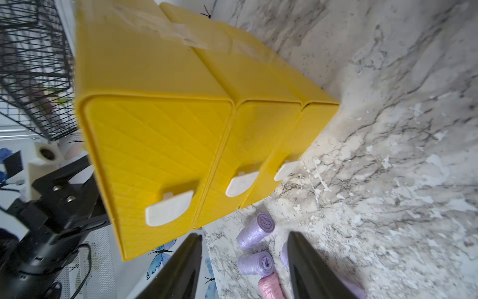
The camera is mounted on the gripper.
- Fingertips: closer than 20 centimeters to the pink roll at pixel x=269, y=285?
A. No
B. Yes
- A.
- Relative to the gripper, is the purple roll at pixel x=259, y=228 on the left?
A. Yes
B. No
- B.
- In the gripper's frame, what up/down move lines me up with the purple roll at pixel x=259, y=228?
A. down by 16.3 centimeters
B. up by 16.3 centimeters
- A.
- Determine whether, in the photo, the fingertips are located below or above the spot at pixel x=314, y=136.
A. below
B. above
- A.
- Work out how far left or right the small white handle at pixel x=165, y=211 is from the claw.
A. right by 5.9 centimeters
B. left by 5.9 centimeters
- B.
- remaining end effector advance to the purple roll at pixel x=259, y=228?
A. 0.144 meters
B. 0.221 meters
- A.
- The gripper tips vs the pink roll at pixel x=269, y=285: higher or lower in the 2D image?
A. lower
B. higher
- B.
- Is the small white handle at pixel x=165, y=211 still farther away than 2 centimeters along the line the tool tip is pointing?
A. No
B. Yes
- B.
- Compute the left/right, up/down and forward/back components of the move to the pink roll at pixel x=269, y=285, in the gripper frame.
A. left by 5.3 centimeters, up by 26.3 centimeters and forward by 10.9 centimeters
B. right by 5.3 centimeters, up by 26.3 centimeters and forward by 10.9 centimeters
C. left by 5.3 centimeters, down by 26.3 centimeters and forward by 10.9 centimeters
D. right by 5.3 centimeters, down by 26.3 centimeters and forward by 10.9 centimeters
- D.
